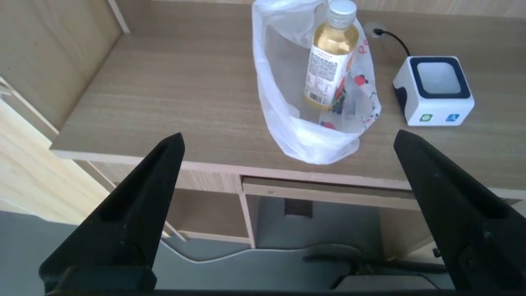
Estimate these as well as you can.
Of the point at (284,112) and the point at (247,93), the point at (284,112) is higher.
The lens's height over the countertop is 38 centimeters.
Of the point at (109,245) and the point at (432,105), the point at (432,105) is lower.
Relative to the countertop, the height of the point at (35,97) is 5 centimeters.
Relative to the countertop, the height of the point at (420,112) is 4 centimeters.
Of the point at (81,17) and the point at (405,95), the point at (81,17) is higher.
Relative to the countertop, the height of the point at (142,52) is 0 centimeters.
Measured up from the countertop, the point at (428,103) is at 5 centimeters.
